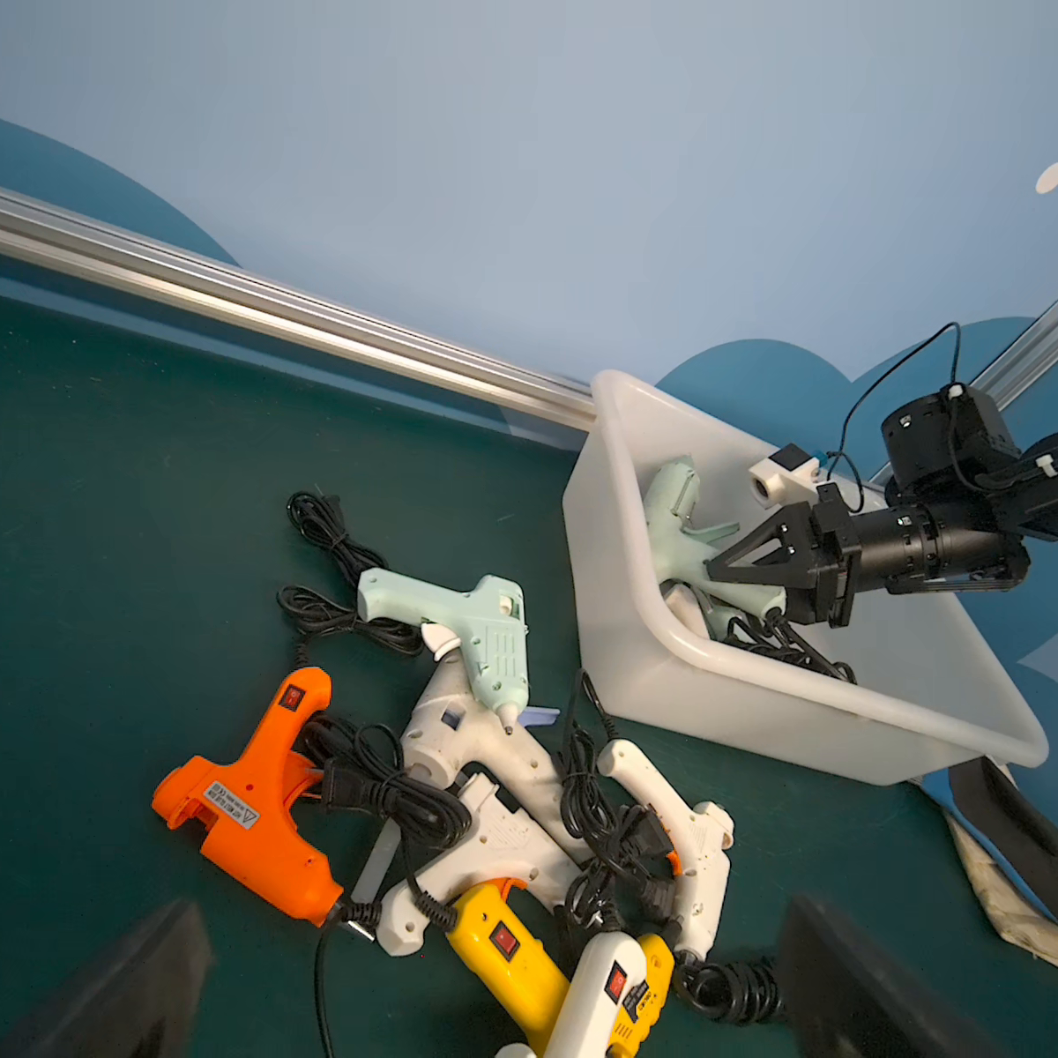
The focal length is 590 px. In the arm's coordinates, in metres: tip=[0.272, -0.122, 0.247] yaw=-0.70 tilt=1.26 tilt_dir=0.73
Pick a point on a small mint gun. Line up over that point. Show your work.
Small mint gun: pixel (477, 622)
Spot straight below the gripper: below the picture
Error right in the picture ≈ 0.061 m
Error up in the picture ≈ 0.193 m
Picture right, in the arm's axes = (cos(yaw), sin(yaw)) = (cos(-0.70), sin(-0.70)) = (0.765, -0.644)
Picture up, in the arm's axes = (-sin(yaw), cos(yaw)) = (0.644, 0.765)
Move = error right × picture right + error up × picture up = 0.061 × (0.765, -0.644) + 0.193 × (0.644, 0.765) = (0.171, 0.108) m
Goal = tip + move = (0.272, -0.122) + (0.171, 0.108) = (0.443, -0.014) m
Distance to move = √(0.171² + 0.108²) = 0.202 m
Lined up before moving (within 0.02 m)? 0.202 ≥ 0.02, so no
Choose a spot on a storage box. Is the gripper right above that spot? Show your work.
Storage box: pixel (671, 692)
Spot straight below the gripper: below the picture
Error right in the picture ≈ 0.213 m
Error up in the picture ≈ 0.194 m
Picture right, in the arm's axes = (cos(yaw), sin(yaw)) = (cos(-0.70), sin(-0.70)) = (0.765, -0.644)
Picture up, in the arm's axes = (-sin(yaw), cos(yaw)) = (0.644, 0.765)
Move = error right × picture right + error up × picture up = 0.213 × (0.765, -0.644) + 0.194 × (0.644, 0.765) = (0.288, 0.011) m
Goal = tip + move = (0.272, -0.122) + (0.288, 0.011) = (0.560, -0.111) m
Distance to move = √(0.288² + 0.011²) = 0.288 m
Lined up (within 0.02 m)? 0.288 ≥ 0.02, so no
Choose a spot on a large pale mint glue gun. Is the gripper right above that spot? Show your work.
Large pale mint glue gun: pixel (682, 545)
Spot straight below the gripper: below the picture
Error right in the picture ≈ 0.242 m
Error up in the picture ≈ 0.324 m
Picture right, in the arm's axes = (cos(yaw), sin(yaw)) = (cos(-0.70), sin(-0.70)) = (0.765, -0.644)
Picture up, in the arm's axes = (-sin(yaw), cos(yaw)) = (0.644, 0.765)
Move = error right × picture right + error up × picture up = 0.242 × (0.765, -0.644) + 0.324 × (0.644, 0.765) = (0.394, 0.092) m
Goal = tip + move = (0.272, -0.122) + (0.394, 0.092) = (0.666, -0.030) m
Distance to move = √(0.394² + 0.092²) = 0.405 m
Lined up (within 0.02 m)? 0.405 ≥ 0.02, so no
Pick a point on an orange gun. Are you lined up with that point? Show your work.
Orange gun: pixel (242, 795)
Spot straight below the gripper: below the picture
Error right in the picture ≈ -0.042 m
Error up in the picture ≈ 0.090 m
Picture right, in the arm's axes = (cos(yaw), sin(yaw)) = (cos(-0.70), sin(-0.70)) = (0.765, -0.644)
Picture up, in the arm's axes = (-sin(yaw), cos(yaw)) = (0.644, 0.765)
Move = error right × picture right + error up × picture up = -0.042 × (0.765, -0.644) + 0.090 × (0.644, 0.765) = (0.026, 0.096) m
Goal = tip + move = (0.272, -0.122) + (0.026, 0.096) = (0.298, -0.026) m
Distance to move = √(0.026² + 0.096²) = 0.099 m
Lined up (within 0.02 m)? 0.099 ≥ 0.02, so no
